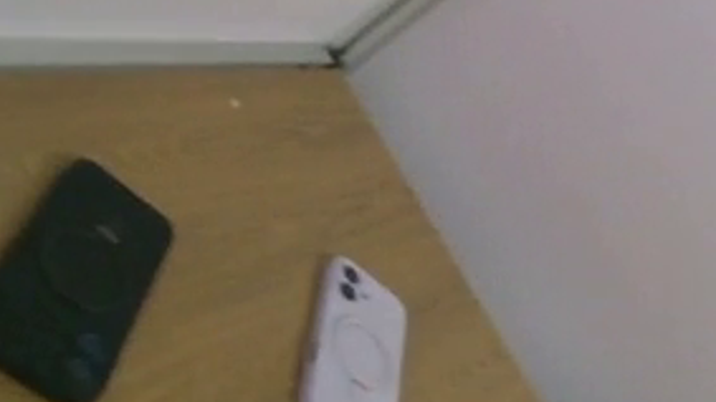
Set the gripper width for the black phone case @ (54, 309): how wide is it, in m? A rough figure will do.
0.07
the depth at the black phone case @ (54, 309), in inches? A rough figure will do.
20
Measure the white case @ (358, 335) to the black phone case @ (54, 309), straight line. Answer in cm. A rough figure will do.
24
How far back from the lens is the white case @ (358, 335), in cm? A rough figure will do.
69
